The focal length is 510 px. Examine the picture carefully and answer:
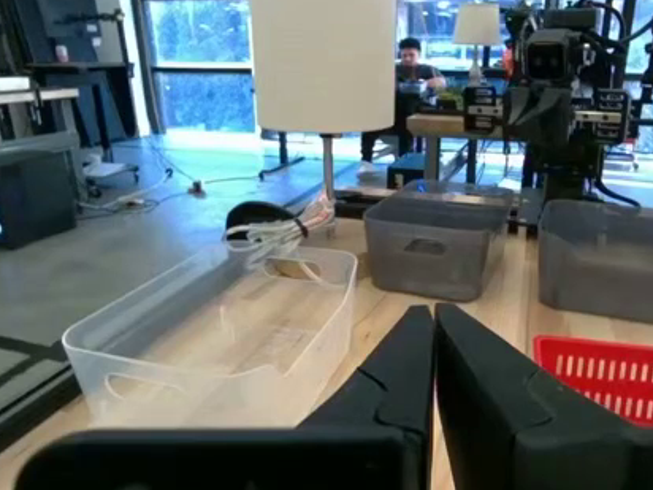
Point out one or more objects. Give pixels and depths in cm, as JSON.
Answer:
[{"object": "computer tower", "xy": [8, 200], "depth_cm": 320.0}]

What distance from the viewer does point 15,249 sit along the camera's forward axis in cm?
325.3

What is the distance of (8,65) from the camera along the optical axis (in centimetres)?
387.9

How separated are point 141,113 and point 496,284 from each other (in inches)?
212.25

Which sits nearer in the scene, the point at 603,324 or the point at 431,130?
the point at 603,324

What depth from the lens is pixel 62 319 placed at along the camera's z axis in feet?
7.85

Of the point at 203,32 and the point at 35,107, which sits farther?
the point at 203,32

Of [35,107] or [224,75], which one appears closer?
[35,107]

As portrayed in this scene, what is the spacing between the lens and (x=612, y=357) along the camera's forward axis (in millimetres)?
327

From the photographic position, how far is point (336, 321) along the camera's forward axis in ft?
1.34

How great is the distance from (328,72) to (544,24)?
0.903 feet

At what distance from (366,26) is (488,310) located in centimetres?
31.6

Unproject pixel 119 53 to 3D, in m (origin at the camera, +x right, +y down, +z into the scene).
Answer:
(-1.823, -1.708, 4.750)

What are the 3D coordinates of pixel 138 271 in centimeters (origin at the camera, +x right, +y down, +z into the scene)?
(-98.6, 14.2, 285.1)

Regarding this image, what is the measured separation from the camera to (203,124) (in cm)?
541.2

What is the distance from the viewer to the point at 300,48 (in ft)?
1.70

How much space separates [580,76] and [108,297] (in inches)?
96.06

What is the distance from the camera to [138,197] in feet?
13.30
